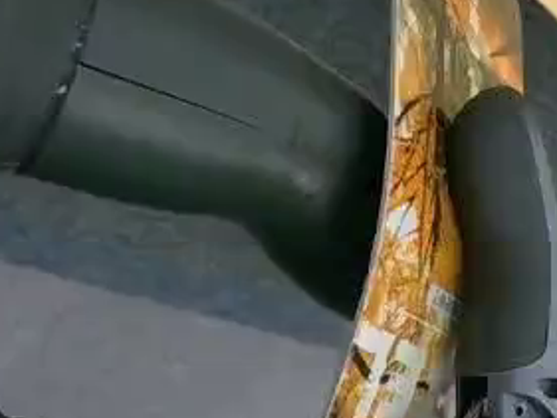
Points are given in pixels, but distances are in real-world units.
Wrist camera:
Prompt: What's the distance between point x=300, y=335 and point x=82, y=232?
Response: About 0.56 metres

Prompt: Which one is more distant from the lens: point x=82, y=232 or point x=213, y=411?
Response: Point x=213, y=411

Prompt: what is distance of point x=211, y=325 to the camera
Response: About 1.79 metres

